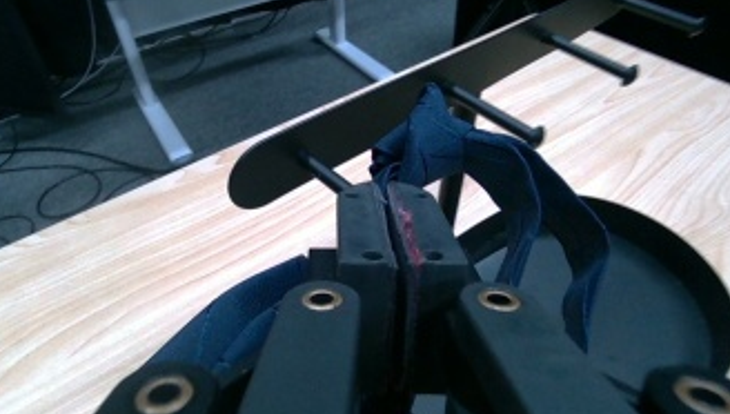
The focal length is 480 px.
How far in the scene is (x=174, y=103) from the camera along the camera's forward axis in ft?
5.291

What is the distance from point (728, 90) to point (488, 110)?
18.68 inches

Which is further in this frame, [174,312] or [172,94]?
[172,94]

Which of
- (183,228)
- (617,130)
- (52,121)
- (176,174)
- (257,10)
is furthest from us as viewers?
(257,10)

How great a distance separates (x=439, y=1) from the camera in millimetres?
2199

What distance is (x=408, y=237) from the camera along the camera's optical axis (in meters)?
0.088

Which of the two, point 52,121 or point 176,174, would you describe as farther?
point 52,121

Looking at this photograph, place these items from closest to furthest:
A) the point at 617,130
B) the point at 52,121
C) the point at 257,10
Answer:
1. the point at 617,130
2. the point at 52,121
3. the point at 257,10

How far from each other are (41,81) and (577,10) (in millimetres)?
1489

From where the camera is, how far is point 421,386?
8.5 centimetres

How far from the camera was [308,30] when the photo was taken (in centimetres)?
196.8

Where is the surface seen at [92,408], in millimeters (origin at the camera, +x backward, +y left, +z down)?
(-281, 164, 121)

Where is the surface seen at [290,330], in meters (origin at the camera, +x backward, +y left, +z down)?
(-0.064, 0.010, 0.016)

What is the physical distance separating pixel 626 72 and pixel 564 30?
43 millimetres

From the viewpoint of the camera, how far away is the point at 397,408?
0.087m

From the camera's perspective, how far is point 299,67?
5.778 ft

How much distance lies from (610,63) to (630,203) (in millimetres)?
233

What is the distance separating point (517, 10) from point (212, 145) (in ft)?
3.219

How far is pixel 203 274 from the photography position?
0.349 meters

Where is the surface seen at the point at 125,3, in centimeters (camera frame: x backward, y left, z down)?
(-136.2, 70.6, -60.1)

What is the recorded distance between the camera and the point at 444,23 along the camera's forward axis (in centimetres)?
205.1

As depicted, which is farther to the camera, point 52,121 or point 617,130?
point 52,121

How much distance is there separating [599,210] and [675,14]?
6.22 inches
